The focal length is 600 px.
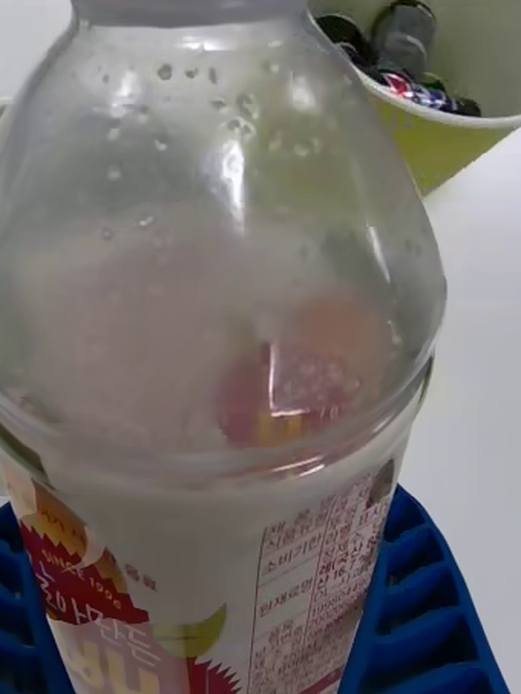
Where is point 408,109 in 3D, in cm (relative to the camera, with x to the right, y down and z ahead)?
(8.1, -13.1, 32.8)

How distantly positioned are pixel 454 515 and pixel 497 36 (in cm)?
37.3

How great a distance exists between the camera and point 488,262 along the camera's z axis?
58.7 centimetres

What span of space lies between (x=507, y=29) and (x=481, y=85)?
4.0 cm

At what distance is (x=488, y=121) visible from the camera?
333mm

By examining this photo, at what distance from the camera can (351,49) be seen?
1.498 ft

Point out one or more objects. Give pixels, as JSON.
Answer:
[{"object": "bottle", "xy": [213, 331]}]

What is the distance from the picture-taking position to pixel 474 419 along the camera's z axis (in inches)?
21.38

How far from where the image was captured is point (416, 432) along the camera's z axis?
52.7 cm

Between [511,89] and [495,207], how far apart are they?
20.2cm

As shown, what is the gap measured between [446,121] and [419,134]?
0.020 m

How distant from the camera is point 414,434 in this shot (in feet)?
1.730

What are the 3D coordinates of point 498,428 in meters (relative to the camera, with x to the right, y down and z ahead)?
(0.207, 0.070, 0.546)

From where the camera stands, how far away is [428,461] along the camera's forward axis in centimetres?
52.4

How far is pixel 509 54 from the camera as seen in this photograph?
42.2 centimetres
